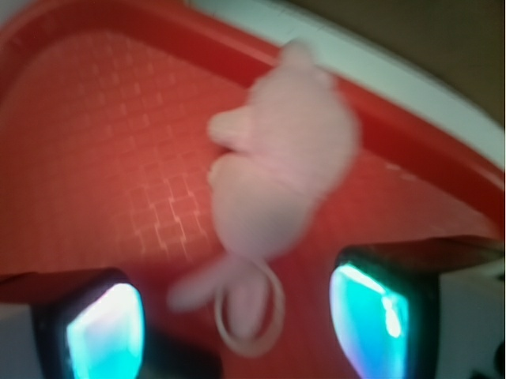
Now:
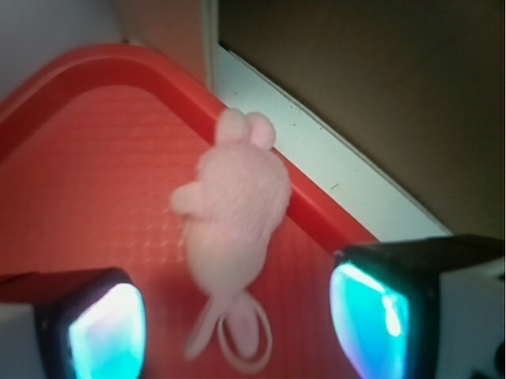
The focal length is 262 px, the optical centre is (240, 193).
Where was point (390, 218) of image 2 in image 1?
[420, 105]
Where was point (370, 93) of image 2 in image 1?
out of view
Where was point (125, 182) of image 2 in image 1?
[121, 140]
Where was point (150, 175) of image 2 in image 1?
[148, 124]
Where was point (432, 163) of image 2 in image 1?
[451, 28]
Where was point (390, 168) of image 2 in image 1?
[406, 51]
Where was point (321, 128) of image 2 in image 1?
[321, 27]
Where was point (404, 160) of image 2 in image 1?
[421, 35]
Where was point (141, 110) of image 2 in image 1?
[113, 56]
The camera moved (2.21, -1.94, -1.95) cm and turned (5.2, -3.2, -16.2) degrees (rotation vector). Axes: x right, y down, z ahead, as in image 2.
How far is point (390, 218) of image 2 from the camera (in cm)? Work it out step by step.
In image 1: (420, 105)
Lens distortion: too large to triangulate
Estimated depth ~ 14.3 cm
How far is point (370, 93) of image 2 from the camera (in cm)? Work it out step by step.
In image 1: out of view, so can't triangulate
Estimated depth ~ 11.8 cm
